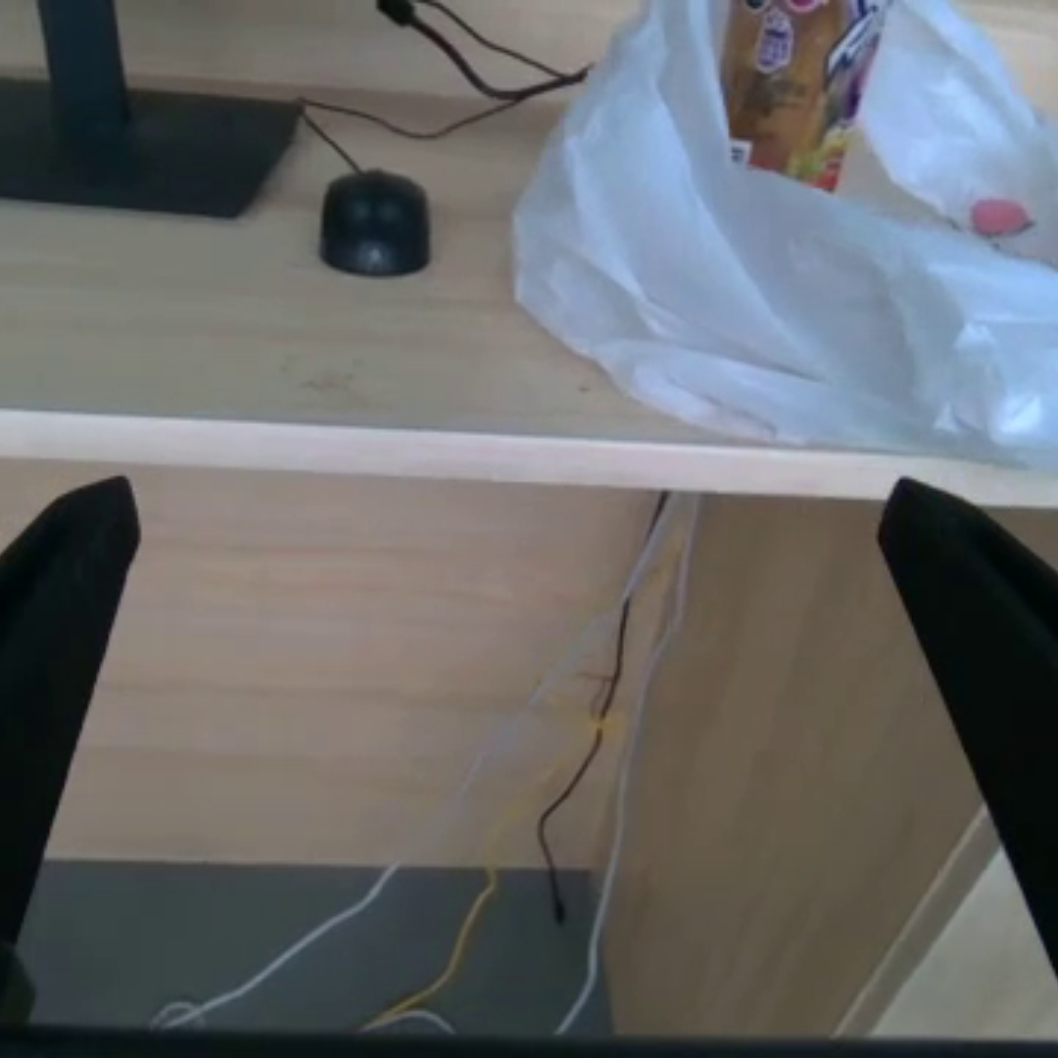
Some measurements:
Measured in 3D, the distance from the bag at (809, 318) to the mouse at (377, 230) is 20.3 centimetres.
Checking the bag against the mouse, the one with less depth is the bag.
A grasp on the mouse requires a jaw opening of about 4.8 centimetres.
